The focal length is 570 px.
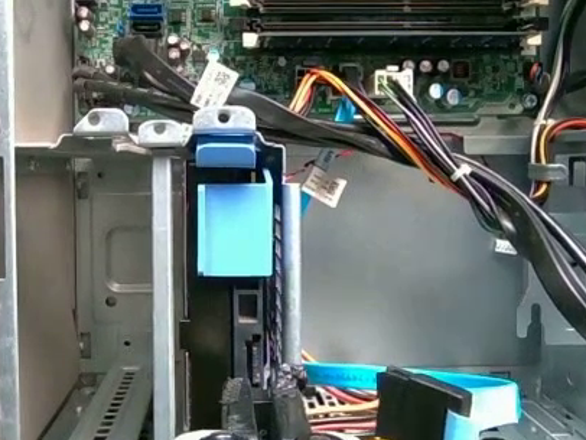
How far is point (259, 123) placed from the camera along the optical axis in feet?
0.784

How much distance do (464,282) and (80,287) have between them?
214 millimetres

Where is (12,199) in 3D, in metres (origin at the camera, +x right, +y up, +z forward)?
(-0.073, 0.005, 0.142)

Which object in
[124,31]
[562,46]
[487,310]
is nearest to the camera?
[124,31]

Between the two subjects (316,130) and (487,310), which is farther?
(487,310)

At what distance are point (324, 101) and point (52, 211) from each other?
5.51 inches

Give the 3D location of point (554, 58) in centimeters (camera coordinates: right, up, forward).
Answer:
(13.6, 8.5, 30.8)

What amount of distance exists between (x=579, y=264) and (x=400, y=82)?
11.0 cm

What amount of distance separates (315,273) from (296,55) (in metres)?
0.120

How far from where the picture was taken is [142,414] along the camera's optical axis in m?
0.243

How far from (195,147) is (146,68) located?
0.096m

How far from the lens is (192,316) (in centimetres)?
16.5

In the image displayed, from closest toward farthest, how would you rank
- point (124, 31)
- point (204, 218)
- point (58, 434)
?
1. point (204, 218)
2. point (58, 434)
3. point (124, 31)

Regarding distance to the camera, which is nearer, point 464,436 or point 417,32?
point 464,436

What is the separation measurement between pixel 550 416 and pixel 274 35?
233mm

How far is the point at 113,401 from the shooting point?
25.7 cm

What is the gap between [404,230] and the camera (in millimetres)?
331

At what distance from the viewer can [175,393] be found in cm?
16.8

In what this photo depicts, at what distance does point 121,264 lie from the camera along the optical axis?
1.010 ft

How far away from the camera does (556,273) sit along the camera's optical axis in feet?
0.719

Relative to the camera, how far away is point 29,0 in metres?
0.214

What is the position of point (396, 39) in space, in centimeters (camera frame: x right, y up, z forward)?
(4.9, 8.7, 27.6)

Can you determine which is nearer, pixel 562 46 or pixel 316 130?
pixel 316 130
